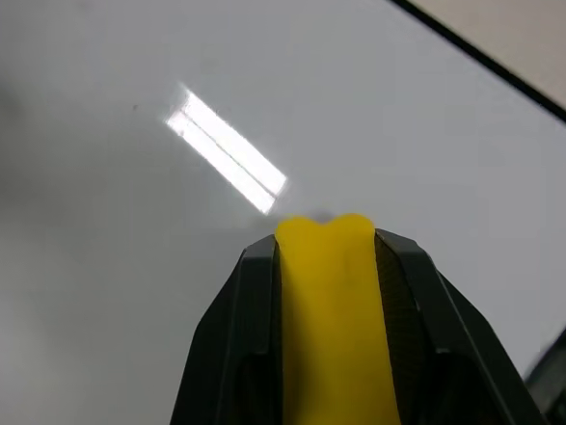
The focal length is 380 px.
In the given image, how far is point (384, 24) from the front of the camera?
5.38 inches

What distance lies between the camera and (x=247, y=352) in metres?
0.061

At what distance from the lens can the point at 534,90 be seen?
0.131 metres

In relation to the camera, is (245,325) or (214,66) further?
(214,66)

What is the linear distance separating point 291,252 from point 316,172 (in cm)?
4.2

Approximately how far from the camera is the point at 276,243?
9.5 centimetres

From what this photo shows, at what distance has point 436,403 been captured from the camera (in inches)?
2.54

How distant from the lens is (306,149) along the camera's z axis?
12.9cm

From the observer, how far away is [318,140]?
129 millimetres

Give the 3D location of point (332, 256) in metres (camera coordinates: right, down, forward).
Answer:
(0.012, 0.011, 0.091)

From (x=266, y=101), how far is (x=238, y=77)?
14mm

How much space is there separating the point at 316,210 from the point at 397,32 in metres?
0.072

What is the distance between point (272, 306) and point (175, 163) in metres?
0.076

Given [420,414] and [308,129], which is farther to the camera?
[308,129]

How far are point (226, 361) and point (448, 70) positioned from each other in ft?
0.406

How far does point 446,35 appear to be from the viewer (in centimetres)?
13.6

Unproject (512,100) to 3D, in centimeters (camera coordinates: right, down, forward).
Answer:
(8.0, -3.9, 13.0)

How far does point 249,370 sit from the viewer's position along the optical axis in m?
0.061

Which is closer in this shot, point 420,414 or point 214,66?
point 420,414

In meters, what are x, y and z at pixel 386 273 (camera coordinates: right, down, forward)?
(0.023, 0.013, 0.084)

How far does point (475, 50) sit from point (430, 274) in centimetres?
10.0
